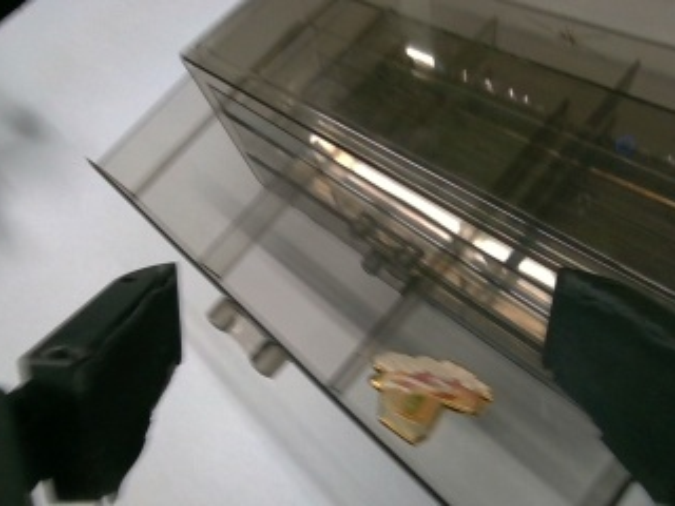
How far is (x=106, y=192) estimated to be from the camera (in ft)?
1.096

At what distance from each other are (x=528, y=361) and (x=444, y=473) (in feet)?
0.199

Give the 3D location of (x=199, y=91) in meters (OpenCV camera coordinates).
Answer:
(-0.069, -0.080, 0.224)

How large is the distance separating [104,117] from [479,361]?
0.350 m

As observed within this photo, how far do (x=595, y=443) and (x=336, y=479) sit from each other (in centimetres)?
11.1

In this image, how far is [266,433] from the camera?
0.743ft

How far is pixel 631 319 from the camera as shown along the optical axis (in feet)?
0.244

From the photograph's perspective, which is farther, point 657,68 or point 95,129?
point 95,129

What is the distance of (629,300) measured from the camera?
0.262 feet

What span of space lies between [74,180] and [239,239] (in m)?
0.167

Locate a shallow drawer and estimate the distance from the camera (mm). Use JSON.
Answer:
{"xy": [292, 306], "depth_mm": 254}

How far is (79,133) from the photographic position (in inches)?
14.78

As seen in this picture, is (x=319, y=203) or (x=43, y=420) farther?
(x=319, y=203)

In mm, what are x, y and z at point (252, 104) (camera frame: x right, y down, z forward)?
(-36, -63, 192)

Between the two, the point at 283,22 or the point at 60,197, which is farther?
the point at 60,197

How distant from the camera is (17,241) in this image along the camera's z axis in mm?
336

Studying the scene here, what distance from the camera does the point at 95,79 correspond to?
40.5 centimetres

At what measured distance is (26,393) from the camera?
0.201 ft
